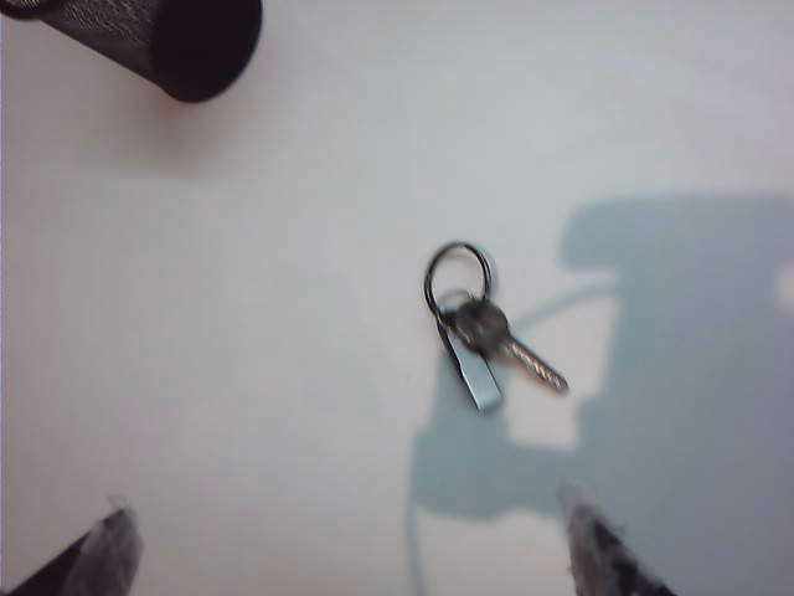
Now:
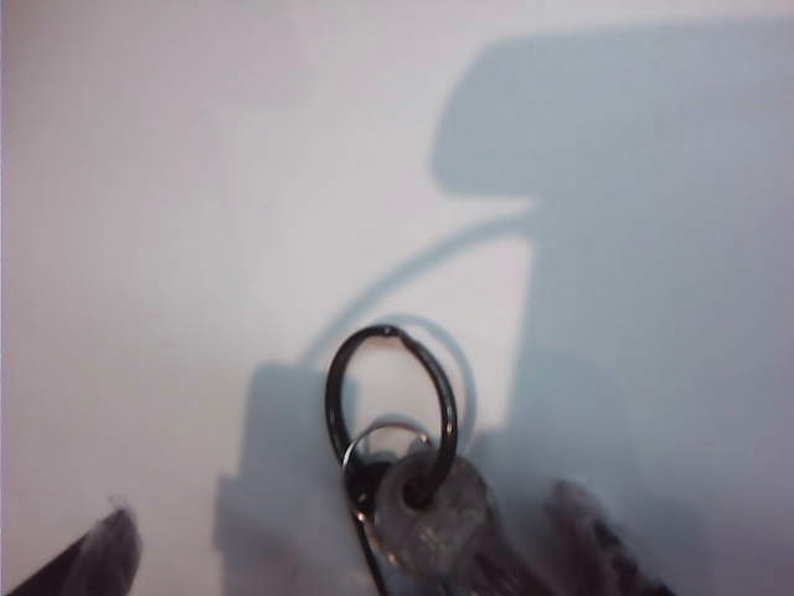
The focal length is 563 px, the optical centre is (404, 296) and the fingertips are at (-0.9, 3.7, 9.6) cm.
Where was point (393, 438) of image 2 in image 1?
[456, 300]
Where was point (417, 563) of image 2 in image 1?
[475, 340]
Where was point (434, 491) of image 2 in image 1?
[480, 312]
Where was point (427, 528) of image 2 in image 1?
[479, 326]
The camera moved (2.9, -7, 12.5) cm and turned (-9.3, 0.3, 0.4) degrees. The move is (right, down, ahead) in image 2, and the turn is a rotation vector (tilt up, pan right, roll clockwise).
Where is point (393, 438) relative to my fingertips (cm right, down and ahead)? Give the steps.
In image 1: (456, 300)
Lens distortion: small
Corrected for the turn = (456, 300) rotated by (9.3, -0.3, -0.4) degrees = (453, 208)
Shift in y = 208 - 438 = -230 px
Pixels from centre = 208 - 296 = -88 px
Depth = (focal length * move down - pixels from centre * move ahead) / shift = (563 * (-7) - (-88) * 12.5) / (-230) = (-3941 - (-1100)) / (-230) = -2841 / (-230) = 12.4 cm
Right of the camera = (x - centre x) * depth / focal length = (393 - 404) * 12.4 / 563 = -0.2 cm
Down from the camera = (y - centre y) * depth / focal length = (438 - 296) * 12.4 / 563 = 3.1 cm
From the fingertips = (right, down, depth) - fingertips = (-0.2, 3.1, 12.4) - (-0.9, 3.7, 9.6) = (0.7, -0.6, 2.8) cm
Would the fingertips close on that exact spot? no
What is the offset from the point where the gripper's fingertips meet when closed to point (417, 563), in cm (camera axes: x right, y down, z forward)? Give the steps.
In image 1: (475, 340)
Lens distortion: small
Corrected for the turn = (475, 340) rotated by (9.3, -0.3, -0.4) degrees = (472, 248)
Shift in y = 248 - 563 = -315 px
Pixels from centre = 248 - 296 = -48 px
Depth = (focal length * move down - pixels from centre * move ahead) / shift = (563 * (-7) - (-48) * 12.5) / (-315) = (-3941 - (-600)) / (-315) = -3341 / (-315) = 10.6 cm
Right of the camera = (x - centre x) * depth / focal length = (417 - 404) * 10.6 / 563 = 0.2 cm
Down from the camera = (y - centre y) * depth / focal length = (563 - 296) * 10.6 / 563 = 5.0 cm
From the fingertips = (right, down, depth) - fingertips = (0.2, 5.0, 10.6) - (-0.9, 3.7, 9.6) = (1.1, 1.3, 1.0) cm
Would the fingertips close on that exact spot? maybe
